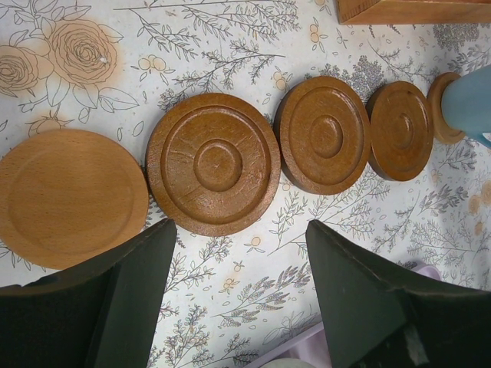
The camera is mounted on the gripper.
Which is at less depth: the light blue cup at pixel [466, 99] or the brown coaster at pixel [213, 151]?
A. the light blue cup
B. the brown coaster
B.
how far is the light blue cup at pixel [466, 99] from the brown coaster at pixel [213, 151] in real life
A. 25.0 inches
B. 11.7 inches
B.
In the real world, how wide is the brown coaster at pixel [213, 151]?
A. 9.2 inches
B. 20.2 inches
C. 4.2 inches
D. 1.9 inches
C.
